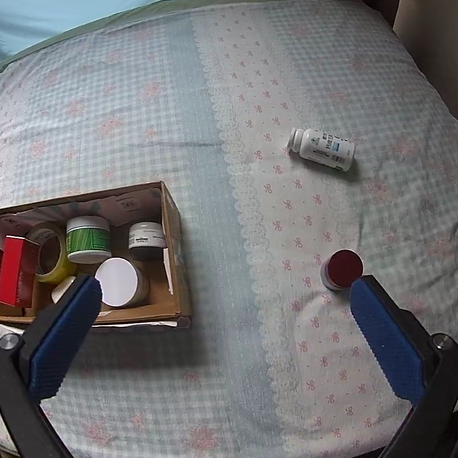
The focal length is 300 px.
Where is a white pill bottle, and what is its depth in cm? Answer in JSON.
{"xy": [322, 149], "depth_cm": 43.0}
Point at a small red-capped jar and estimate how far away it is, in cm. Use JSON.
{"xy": [341, 269], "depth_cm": 36.5}
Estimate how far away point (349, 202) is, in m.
0.44
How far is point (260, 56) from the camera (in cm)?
56.0
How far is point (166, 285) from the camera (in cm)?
40.3
